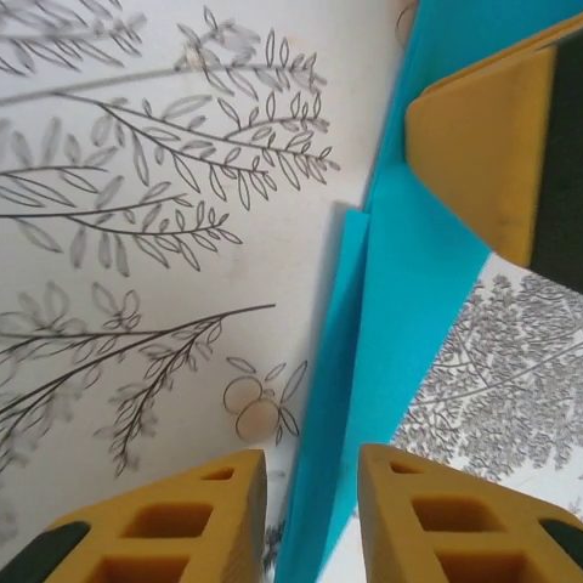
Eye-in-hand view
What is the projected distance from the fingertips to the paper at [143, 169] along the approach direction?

Approx. 1.6 centimetres.

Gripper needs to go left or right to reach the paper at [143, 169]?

Left.

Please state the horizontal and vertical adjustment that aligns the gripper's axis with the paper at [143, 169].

Left by 3.0 centimetres, then up by 5.5 centimetres.

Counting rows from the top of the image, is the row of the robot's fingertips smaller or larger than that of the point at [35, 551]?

Smaller.

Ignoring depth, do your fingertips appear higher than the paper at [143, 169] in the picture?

No.

